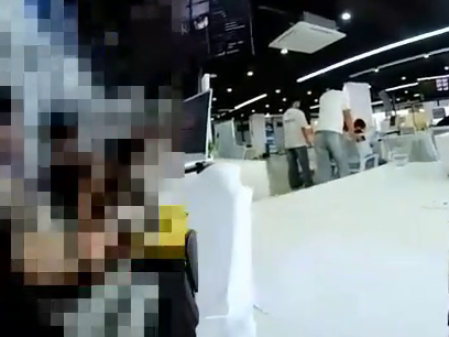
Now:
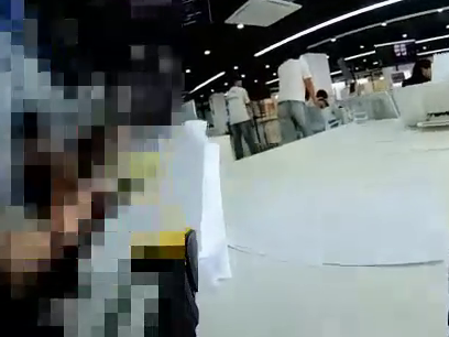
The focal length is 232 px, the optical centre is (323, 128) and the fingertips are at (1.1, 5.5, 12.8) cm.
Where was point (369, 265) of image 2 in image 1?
out of view
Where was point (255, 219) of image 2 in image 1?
[281, 279]
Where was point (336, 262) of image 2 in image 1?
out of view
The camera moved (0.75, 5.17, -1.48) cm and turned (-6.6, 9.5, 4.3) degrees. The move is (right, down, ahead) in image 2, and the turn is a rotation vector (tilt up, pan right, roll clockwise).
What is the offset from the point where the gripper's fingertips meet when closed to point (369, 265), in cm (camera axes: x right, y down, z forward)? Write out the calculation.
Match in image 1: out of view, so can't triangulate
Depth ≈ 16.2 cm
Right of the camera ≈ 3.7 cm
Down from the camera ≈ 11.1 cm
From the fingertips = (right, down, depth) − fingertips = (3.7, 11.1, 16.2) − (1.1, 5.5, 12.8) = (2.6, 5.6, 3.4) cm
Between the fingers? no
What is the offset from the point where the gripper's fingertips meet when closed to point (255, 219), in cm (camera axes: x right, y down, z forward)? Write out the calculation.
Match in image 1: (281, 279)
Lens distortion: too large to triangulate
Depth ≈ 28.3 cm
Right of the camera ≈ -9.0 cm
Down from the camera ≈ 12.1 cm
From the fingertips = (right, down, depth) − fingertips = (-9.0, 12.1, 28.3) − (1.1, 5.5, 12.8) = (-10.1, 6.6, 15.5) cm
Between the fingers? no
